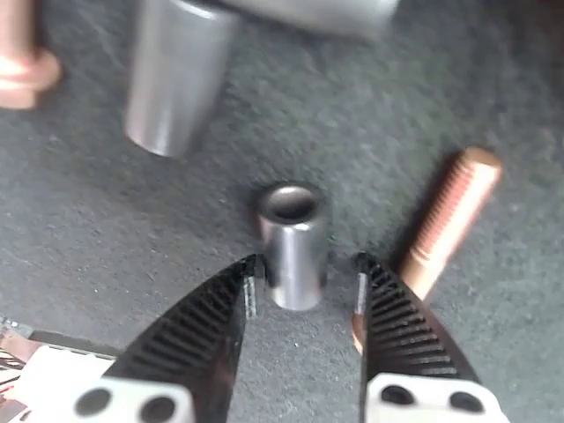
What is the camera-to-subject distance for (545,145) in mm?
95

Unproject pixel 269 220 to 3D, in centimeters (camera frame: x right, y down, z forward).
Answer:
(-0.3, 0.4, 11.2)

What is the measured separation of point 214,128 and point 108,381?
0.216 ft

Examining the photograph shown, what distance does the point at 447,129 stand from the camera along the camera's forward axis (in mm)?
97

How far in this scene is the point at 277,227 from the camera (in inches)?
4.41

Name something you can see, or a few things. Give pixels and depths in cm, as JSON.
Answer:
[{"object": "upright grey sleeve", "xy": [292, 242], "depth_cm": 11.4}, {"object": "copper bolt", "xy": [448, 220], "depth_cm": 10.8}]

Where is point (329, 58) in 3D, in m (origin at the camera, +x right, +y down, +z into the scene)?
(0.012, -0.034, 0.092)

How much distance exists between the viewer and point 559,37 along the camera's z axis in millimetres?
81

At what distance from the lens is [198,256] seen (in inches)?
5.72

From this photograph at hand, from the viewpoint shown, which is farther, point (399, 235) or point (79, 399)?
point (399, 235)

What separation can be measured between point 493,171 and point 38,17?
4.65 inches

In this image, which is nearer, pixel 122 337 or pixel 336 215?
pixel 336 215

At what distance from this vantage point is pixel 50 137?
12.4 cm

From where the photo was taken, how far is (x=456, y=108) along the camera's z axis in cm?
9.4

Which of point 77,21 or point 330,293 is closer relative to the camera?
point 77,21

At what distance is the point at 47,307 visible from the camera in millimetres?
189

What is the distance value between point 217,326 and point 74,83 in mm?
76

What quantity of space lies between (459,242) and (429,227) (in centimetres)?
1.2
